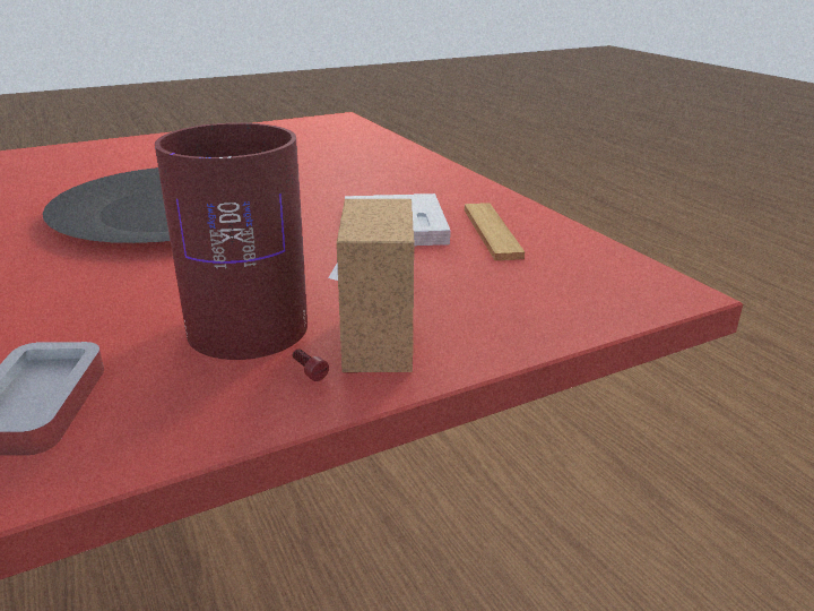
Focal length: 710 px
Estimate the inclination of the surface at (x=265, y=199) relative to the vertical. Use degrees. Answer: about 0°
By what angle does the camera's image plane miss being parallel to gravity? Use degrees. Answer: about 28°
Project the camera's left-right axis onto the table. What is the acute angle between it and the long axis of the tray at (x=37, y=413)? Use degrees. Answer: about 88°
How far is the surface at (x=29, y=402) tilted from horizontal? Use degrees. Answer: about 0°
